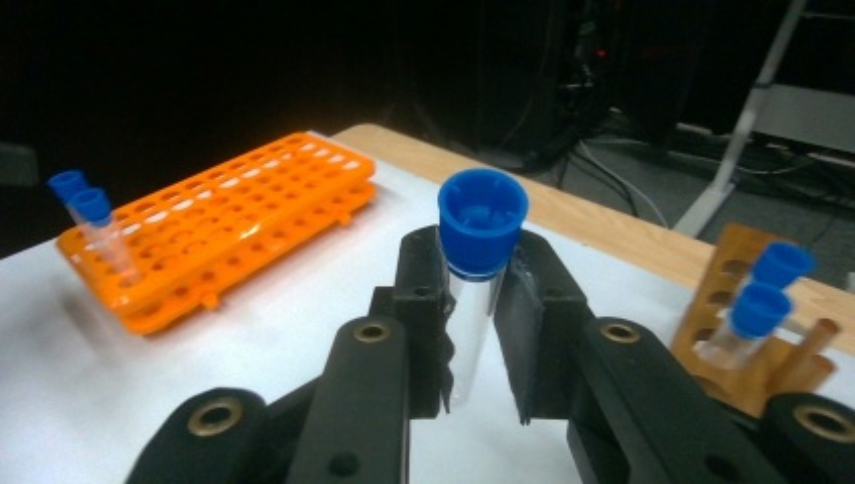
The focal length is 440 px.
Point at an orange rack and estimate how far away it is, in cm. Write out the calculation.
Pixel: (208, 228)
Endpoints: (92, 290), (373, 167)
Apparent span = sqrt((373 - 92)^2 + (290 - 167)^2) = 307 px
Physical span ≈ 23.5 cm
Depth = focal length * physical span / apparent span = 440 * 23.5 / 307 = 33.7 cm
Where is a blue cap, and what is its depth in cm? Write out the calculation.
Pixel: (482, 196)
Endpoints: (482, 170), (482, 277)
Apparent span = 277 - 170 = 107 px
Physical span ≈ 1.8 cm
Depth = focal length * physical span / apparent span = 440 * 1.8 / 107 = 7.4 cm
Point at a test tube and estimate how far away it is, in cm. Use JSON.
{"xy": [89, 204], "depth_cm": 25.7}
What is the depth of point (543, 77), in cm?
143.4
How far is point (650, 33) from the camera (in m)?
1.60
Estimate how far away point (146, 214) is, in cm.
36.4
